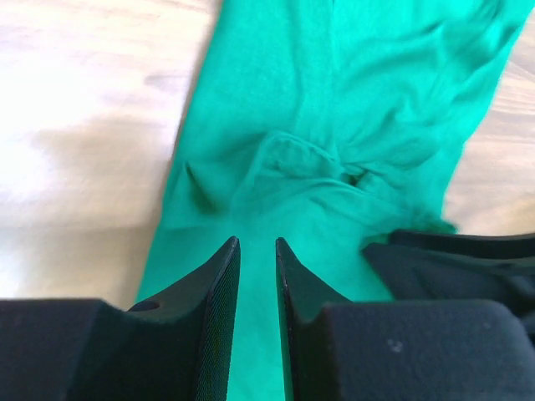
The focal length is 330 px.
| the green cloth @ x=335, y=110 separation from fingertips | 116 millimeters |
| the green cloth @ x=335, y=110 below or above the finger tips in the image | above |
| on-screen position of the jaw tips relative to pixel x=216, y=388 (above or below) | above |
